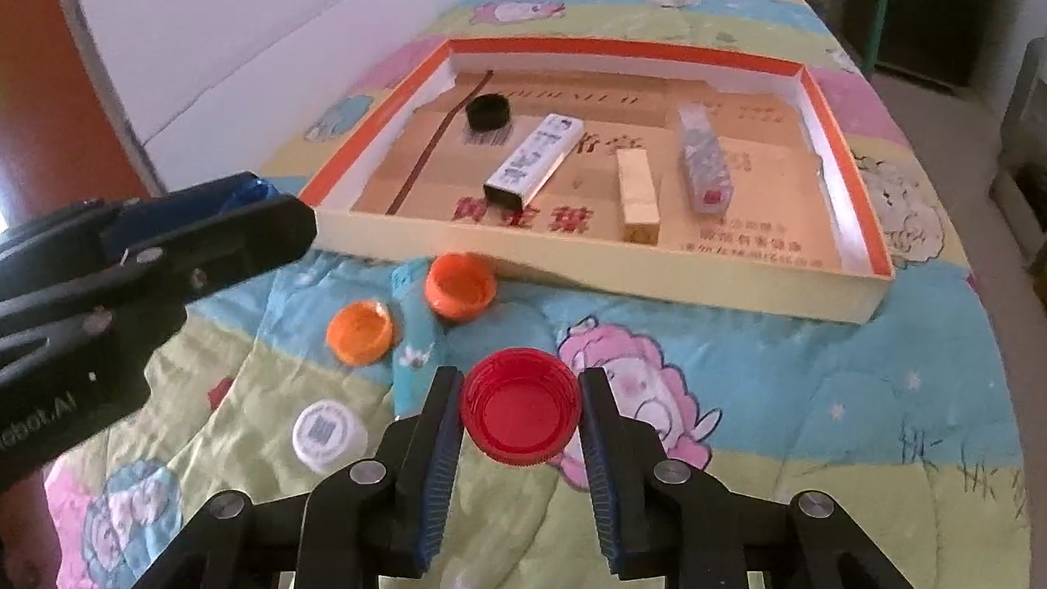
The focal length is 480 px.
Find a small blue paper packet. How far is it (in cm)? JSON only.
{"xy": [418, 347], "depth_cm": 19.4}
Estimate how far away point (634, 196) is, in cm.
23.2
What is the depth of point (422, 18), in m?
0.534
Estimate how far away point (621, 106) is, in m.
0.328
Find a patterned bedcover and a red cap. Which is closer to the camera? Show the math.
Patterned bedcover: pixel (805, 424), depth: about 15.9 cm
Red cap: pixel (520, 414), depth: about 11.7 cm
Depths: 11.7 < 15.9
Closer to the camera: red cap
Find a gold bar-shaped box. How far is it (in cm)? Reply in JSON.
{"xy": [638, 196], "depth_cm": 23.2}
